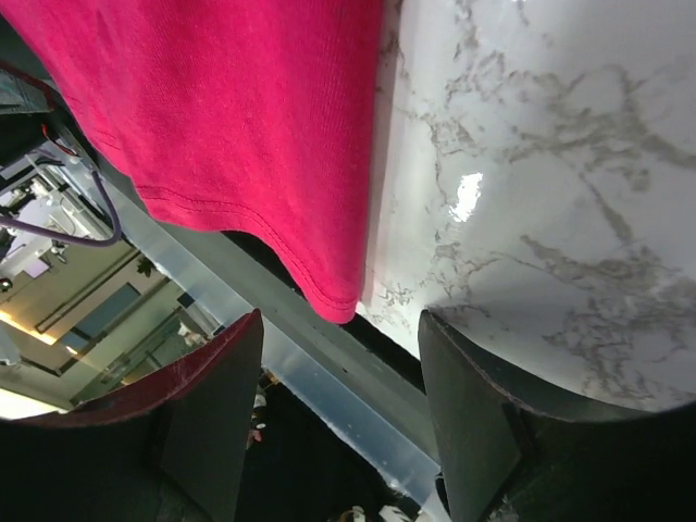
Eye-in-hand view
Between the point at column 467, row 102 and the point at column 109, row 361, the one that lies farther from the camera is the point at column 109, row 361.
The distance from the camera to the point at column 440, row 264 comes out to 120 millimetres.
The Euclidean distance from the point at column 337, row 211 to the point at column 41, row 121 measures 422 millimetres.
